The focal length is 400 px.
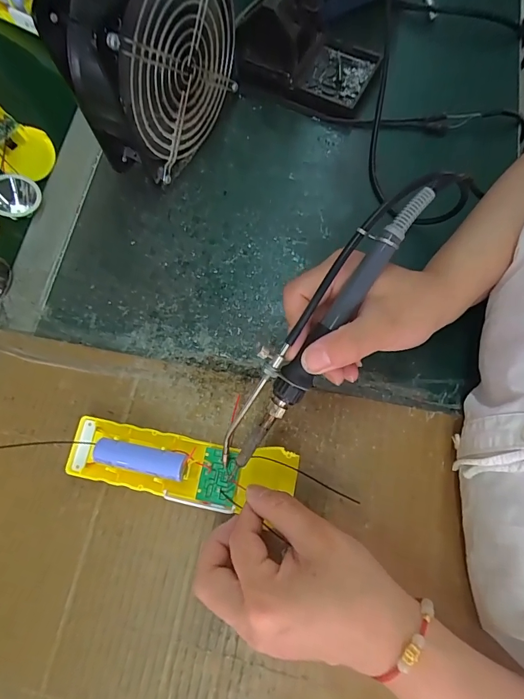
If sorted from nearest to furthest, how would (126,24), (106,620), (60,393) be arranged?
(126,24)
(106,620)
(60,393)

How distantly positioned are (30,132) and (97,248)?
0.384ft

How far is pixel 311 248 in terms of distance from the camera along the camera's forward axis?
34.7 cm

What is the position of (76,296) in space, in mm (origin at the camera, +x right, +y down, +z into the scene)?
(-155, -45, 331)

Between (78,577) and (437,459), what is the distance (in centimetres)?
26.7

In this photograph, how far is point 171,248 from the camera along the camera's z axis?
34.3 cm

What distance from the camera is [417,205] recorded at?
0.748 ft

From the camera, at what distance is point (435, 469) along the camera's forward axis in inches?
11.34

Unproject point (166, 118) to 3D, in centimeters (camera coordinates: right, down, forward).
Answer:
(-7.2, -17.6, 30.1)

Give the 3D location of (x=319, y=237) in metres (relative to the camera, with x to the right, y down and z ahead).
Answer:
(0.051, -0.099, 0.350)

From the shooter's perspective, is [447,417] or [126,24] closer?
[126,24]

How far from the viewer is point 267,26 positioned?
318 millimetres

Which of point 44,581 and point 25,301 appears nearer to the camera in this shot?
point 44,581

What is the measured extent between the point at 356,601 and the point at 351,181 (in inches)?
12.87

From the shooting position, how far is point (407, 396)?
31.1 centimetres

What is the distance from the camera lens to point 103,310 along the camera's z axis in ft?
1.08

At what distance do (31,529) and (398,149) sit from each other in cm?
45.6

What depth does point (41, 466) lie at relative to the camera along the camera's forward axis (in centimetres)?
28.8

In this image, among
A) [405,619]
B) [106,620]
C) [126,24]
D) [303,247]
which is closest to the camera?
[405,619]

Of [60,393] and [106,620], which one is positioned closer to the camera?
[106,620]

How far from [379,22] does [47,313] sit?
417mm

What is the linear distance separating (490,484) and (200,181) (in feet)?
1.06

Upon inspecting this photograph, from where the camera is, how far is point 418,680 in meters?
0.19
